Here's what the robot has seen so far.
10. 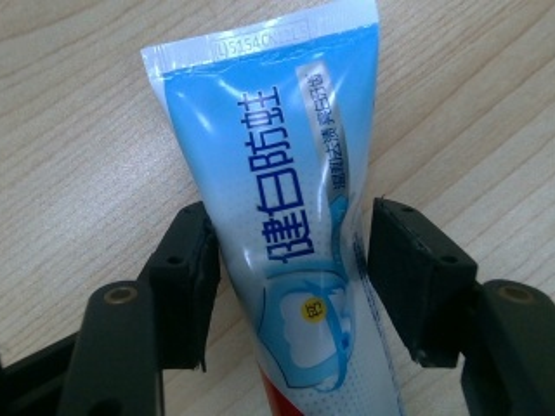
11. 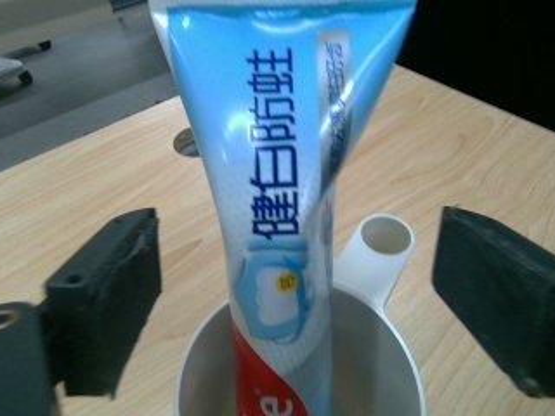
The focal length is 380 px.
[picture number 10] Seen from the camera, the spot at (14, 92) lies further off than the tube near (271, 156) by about three centimetres.
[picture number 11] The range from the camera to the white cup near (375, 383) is fourteen centimetres.
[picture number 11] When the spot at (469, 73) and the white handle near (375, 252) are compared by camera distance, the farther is the spot at (469, 73).
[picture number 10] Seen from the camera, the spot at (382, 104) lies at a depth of eleven centimetres.
